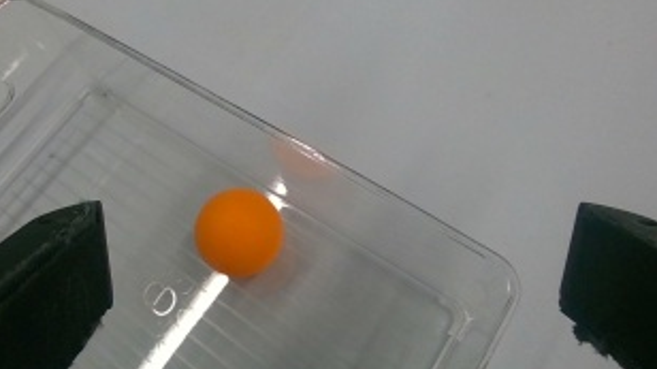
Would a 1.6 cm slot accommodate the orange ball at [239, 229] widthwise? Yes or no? No.
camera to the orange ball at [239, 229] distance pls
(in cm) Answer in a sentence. The orange ball at [239, 229] lies at roughly 20.2 cm from the camera.
